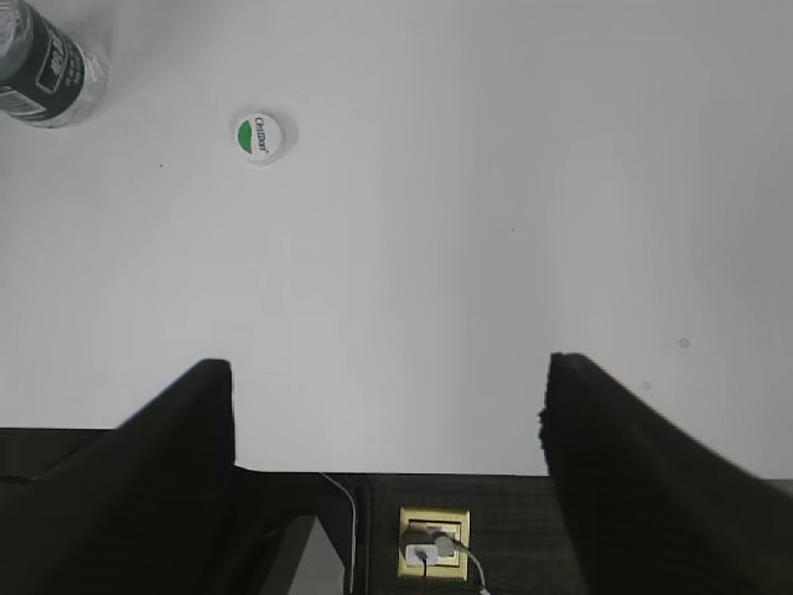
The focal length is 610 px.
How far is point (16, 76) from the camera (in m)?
0.317
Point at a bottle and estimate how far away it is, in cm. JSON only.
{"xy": [53, 79], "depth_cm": 34.1}
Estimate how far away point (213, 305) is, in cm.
38.3
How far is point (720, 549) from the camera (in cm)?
6.2
